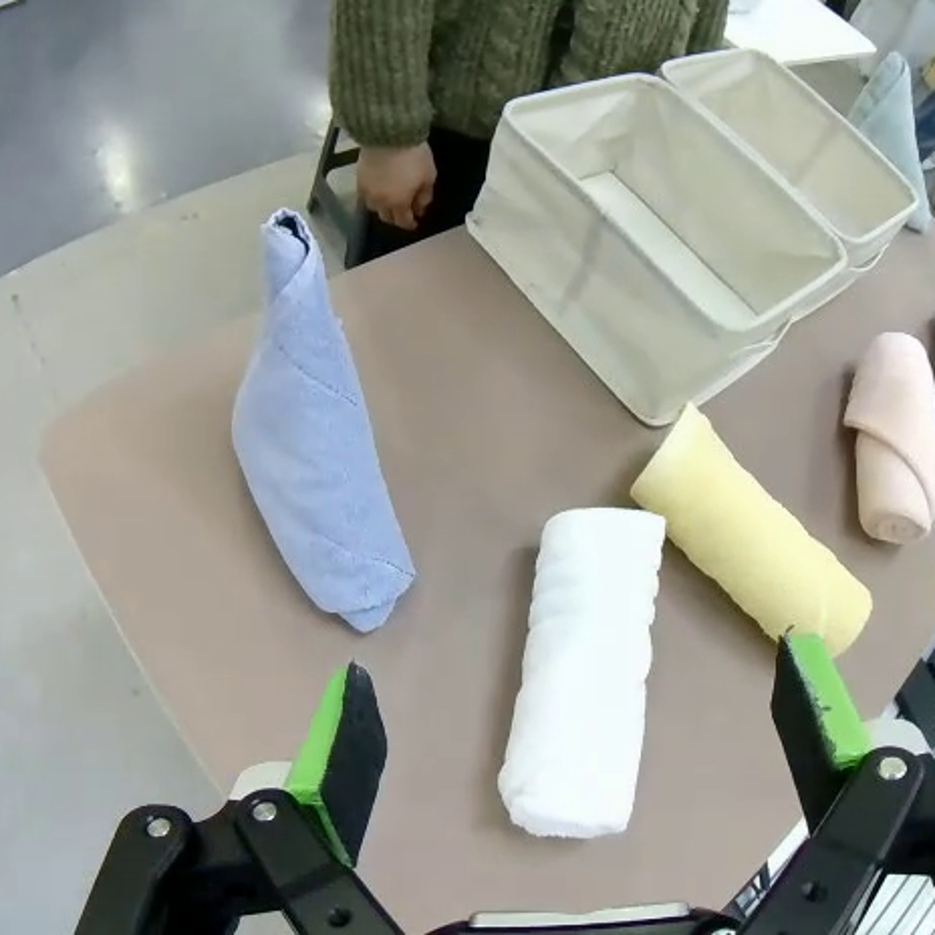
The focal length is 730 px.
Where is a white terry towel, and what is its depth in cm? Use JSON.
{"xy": [567, 782], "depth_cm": 40.4}
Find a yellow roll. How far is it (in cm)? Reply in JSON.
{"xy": [736, 532], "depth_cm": 51.6}
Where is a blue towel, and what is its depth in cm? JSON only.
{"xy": [303, 430], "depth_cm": 42.1}
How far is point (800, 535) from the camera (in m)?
0.527
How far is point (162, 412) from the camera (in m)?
0.517
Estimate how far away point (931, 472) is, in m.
0.587
